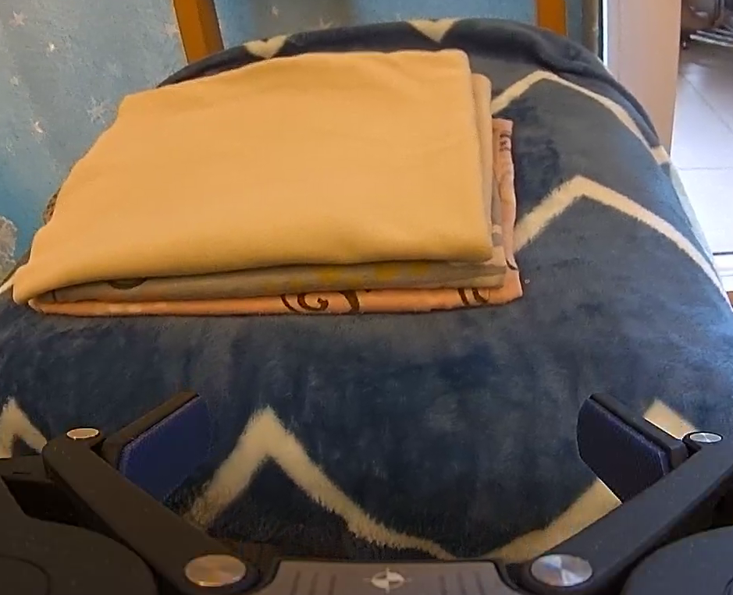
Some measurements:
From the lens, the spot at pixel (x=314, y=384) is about 9.7 in away.
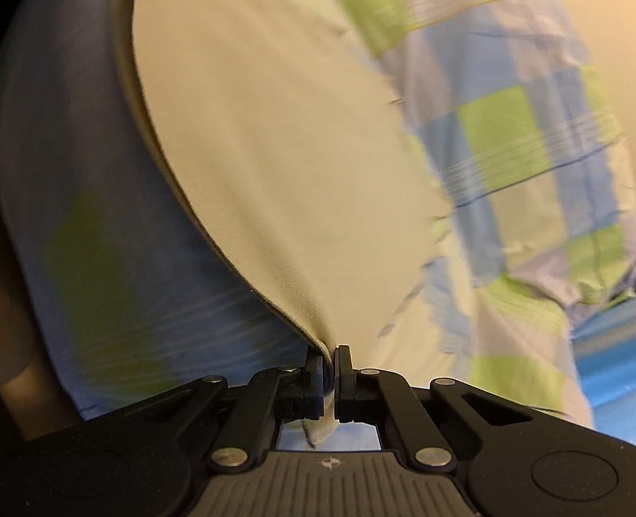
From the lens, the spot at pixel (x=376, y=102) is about 15.5 in away.
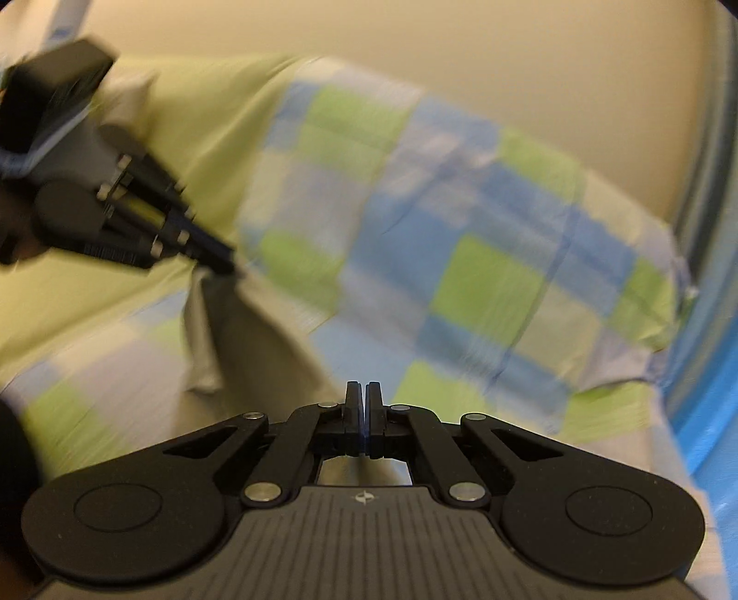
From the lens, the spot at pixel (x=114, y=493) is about 1.8 in away.
